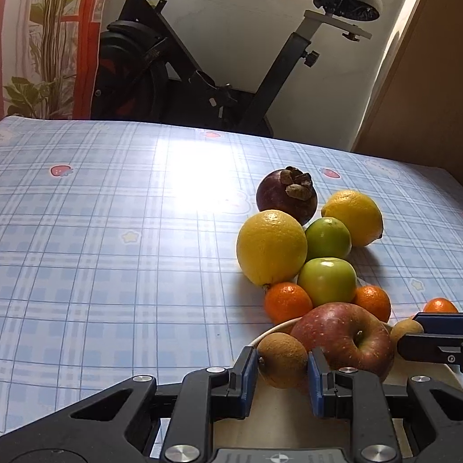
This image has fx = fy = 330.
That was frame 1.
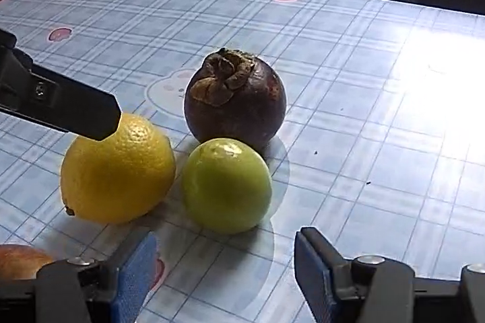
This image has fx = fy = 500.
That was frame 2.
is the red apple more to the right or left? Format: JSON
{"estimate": "left"}
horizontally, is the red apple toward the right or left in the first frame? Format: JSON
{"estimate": "right"}
